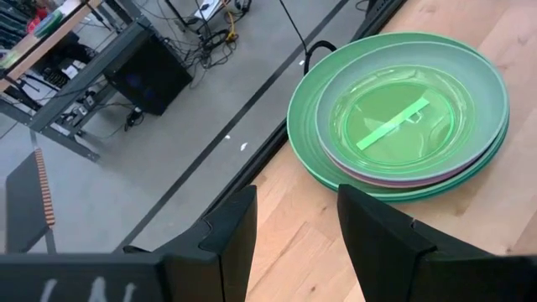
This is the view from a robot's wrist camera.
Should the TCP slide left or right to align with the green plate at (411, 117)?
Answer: right
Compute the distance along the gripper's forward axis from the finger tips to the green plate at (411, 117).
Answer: about 8.7 in
